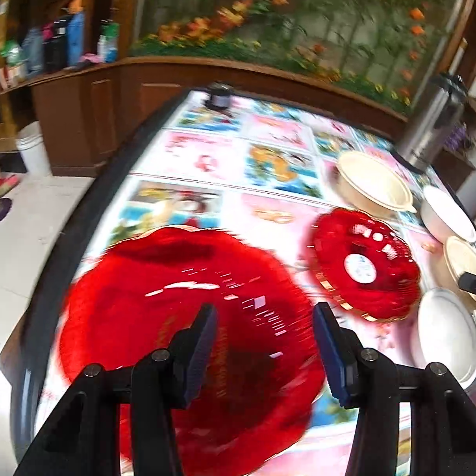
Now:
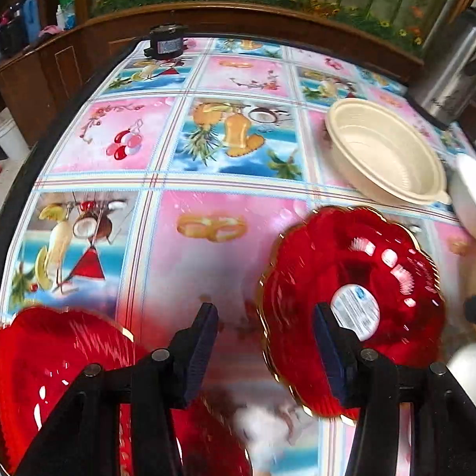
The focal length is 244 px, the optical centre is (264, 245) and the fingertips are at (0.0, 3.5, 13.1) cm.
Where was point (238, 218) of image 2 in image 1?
[288, 212]
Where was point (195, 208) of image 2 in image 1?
[263, 204]
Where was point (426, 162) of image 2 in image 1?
[401, 191]
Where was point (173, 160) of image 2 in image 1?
[244, 178]
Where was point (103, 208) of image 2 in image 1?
[199, 196]
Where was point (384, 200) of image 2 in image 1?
[374, 212]
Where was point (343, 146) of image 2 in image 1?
[347, 176]
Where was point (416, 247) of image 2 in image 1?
[397, 235]
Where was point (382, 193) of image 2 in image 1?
[372, 206]
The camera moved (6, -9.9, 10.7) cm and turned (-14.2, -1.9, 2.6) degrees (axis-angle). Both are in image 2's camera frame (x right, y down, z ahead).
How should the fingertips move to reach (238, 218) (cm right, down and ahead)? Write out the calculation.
Match in image 1: (288, 212)
Lens distortion: small
With the camera's turn undone = (288, 212) rotated by (14.2, 1.9, -2.6) degrees = (295, 145)
Parallax in y = 145 - 218 = -73 px
Pixels from centre = 145 - 245 = -100 px
Depth = (focal length · move down - pixels from centre · move ahead) / parallax = (244 · (-9.9) - (-100) · 10.7) / (-73) = (-2415.6 - (-1070)) / (-73) = -1345.6 / (-73) = 18.4 cm
Right of the camera = (x - centre x) · depth / focal length = (238 - 264) · 18.4 / 244 = -2.0 cm
Down from the camera = (y - centre y) · depth / focal length = (218 - 245) · 18.4 / 244 = -2.0 cm
From the fingertips = (right, down, depth) - fingertips = (-2.0, -2.0, 18.4) - (0.0, 3.5, 13.1) = (-2.0, -5.5, 5.3) cm
Is that point where the fingertips would close? no
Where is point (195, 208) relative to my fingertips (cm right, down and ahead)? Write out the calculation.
Match in image 1: (263, 204)
Lens distortion: small
With the camera's turn undone = (263, 204) rotated by (14.2, 1.9, -2.6) degrees = (268, 138)
Parallax in x = 268 - 195 = 73 px
Pixels from centre = 268 - 264 = 4 px
Depth = (focal length · move right - pixels from centre · move ahead) / parallax = (244 · 6 - 4 · 10.7) / 73 = (1464 - 42.8) / 73 = 1421.2 / 73 = 19.5 cm
Right of the camera ≈ -5.7 cm
Down from the camera ≈ -3.1 cm
From the fingertips = (right, down, depth) - fingertips = (-5.7, -3.1, 19.5) - (0.0, 3.5, 13.1) = (-5.7, -6.6, 6.4) cm
Is that point where the fingertips would close? no
